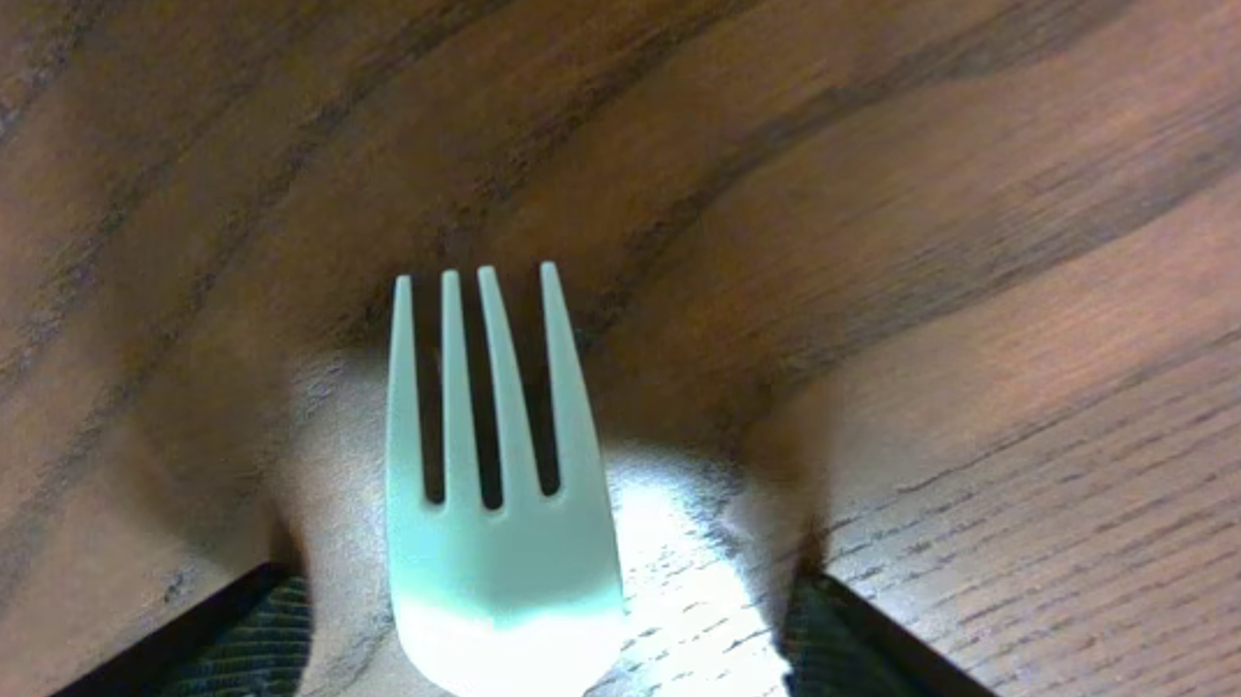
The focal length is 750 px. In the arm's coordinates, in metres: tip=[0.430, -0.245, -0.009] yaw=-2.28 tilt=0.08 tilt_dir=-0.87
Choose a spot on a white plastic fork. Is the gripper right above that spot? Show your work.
White plastic fork: at (505, 575)
Spot straight below the gripper: (540, 629)
Gap right in the picture ≈ -0.004 m
Gap up in the picture ≈ 0.015 m
Picture right, in the arm's axes = (cos(yaw), sin(yaw)) = (cos(-2.28), sin(-2.28)) = (-0.651, -0.759)
Picture up, in the arm's axes = (-sin(yaw), cos(yaw)) = (0.759, -0.651)
Move = gap right × picture right + gap up × picture up = -0.004 × (-0.651, -0.759) + 0.015 × (0.759, -0.651) = (0.014, -0.007) m
New position = tip + move = (0.430, -0.245) + (0.014, -0.007) = (0.444, -0.252) m
Length of the move = √(0.014² + (-0.007)²) = 0.016 m
Lined up (within 0.02 m)? 0.016 < 0.02, so yes
